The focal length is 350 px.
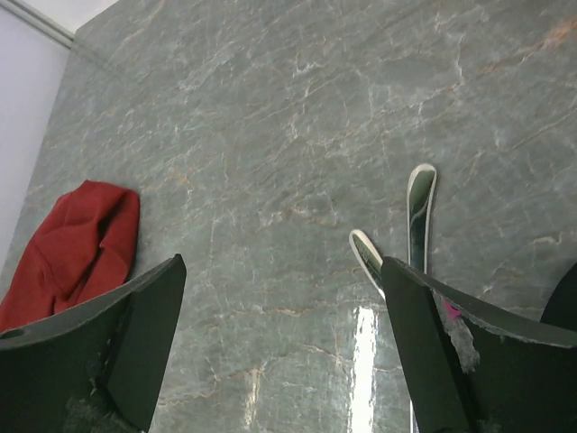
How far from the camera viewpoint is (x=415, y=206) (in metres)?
0.254

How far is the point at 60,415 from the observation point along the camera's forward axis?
70 mm

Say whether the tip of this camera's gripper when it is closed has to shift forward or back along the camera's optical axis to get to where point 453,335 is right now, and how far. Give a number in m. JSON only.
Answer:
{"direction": "back", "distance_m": 0.061}

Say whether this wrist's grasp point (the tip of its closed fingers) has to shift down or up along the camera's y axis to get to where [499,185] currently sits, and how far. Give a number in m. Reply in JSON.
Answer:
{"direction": "up", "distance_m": 0.042}

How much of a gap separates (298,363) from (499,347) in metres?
0.223

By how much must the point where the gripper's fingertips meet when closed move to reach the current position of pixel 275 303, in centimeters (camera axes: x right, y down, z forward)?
(-0.8, 5.2, 14.9)

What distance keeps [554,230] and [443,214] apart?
0.207 ft

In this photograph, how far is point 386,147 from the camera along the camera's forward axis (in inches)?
11.01

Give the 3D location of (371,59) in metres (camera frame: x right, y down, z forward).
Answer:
(0.075, -0.139, 0.310)

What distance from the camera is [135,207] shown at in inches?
17.47

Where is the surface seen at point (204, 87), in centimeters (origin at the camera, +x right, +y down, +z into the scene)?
(-10.4, -16.4, 44.2)

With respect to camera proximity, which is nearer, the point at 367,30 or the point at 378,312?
the point at 378,312

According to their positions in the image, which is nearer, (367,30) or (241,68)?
(367,30)

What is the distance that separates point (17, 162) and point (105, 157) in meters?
0.356

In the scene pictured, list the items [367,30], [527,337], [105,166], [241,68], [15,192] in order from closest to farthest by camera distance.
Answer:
[527,337] → [367,30] → [241,68] → [105,166] → [15,192]

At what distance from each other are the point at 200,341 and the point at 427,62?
0.315 meters

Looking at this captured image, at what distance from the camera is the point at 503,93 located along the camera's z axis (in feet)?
0.791

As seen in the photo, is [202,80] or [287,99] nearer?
[287,99]

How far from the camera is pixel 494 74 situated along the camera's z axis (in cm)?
24.8

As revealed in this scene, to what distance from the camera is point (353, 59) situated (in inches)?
12.66

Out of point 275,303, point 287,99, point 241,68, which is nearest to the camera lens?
point 275,303

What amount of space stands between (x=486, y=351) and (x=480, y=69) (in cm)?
24.7

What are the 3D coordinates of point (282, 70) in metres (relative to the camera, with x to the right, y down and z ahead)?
(-0.005, -0.154, 0.370)

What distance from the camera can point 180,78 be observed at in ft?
1.569

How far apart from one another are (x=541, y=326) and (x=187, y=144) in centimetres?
40.9

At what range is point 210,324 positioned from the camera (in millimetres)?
333

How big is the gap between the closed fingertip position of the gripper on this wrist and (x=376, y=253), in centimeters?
13.1
